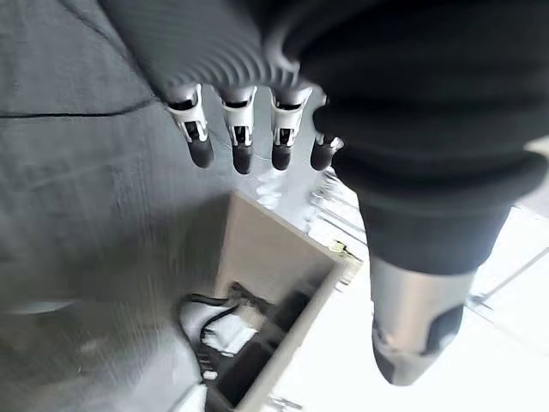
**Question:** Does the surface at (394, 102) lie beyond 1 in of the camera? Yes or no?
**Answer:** yes

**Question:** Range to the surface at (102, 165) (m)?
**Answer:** 0.736 m from the camera.

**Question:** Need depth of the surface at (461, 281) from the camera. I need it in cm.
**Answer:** It's about 9.7 cm away.

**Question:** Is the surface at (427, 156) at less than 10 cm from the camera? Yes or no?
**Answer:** yes

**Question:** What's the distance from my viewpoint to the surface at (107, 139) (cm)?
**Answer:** The camera is 70.9 cm from the surface at (107, 139).

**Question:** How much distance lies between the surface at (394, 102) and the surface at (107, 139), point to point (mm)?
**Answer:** Close to 828 mm.

